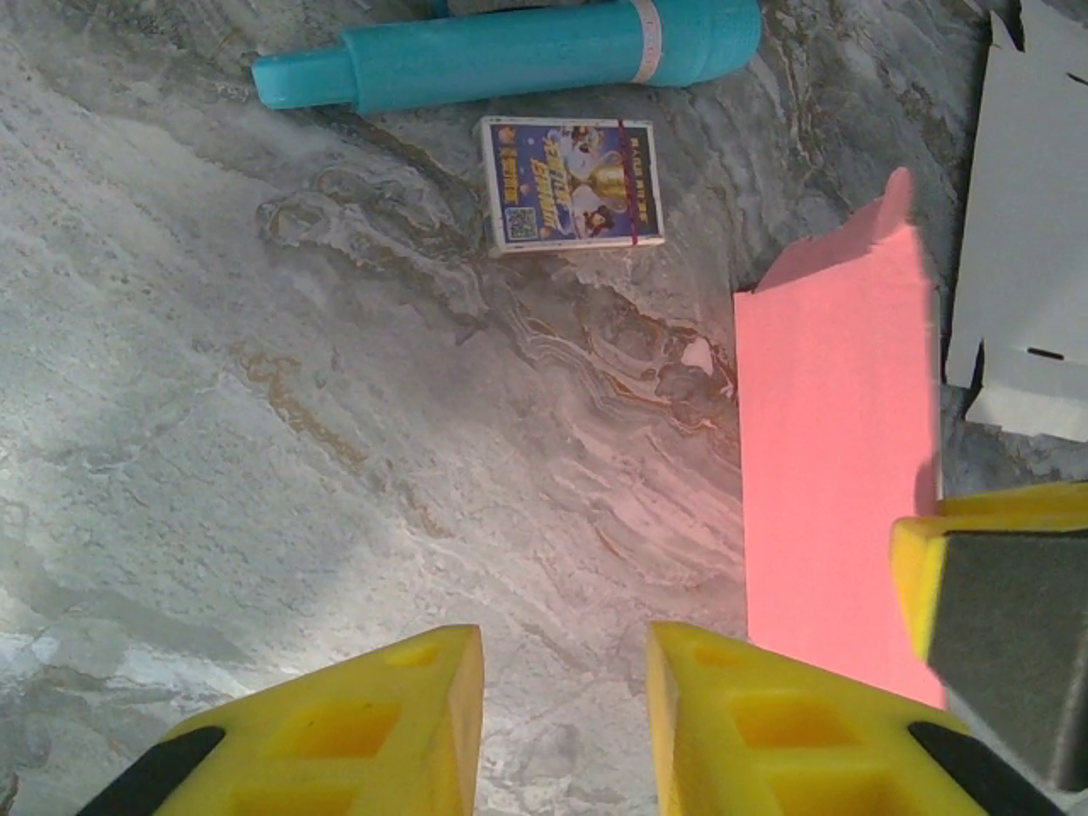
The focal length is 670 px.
the flat white cardboard blank depth value (cm) = 46.2
Euclidean the teal tube at x=512, y=51–the small printed card pack at x=568, y=179 (cm) = 5.8
range to the small printed card pack (cm) = 30.9
the small printed card pack measured width (cm) = 5.9
camera depth of the teal tube (cm) = 28.1
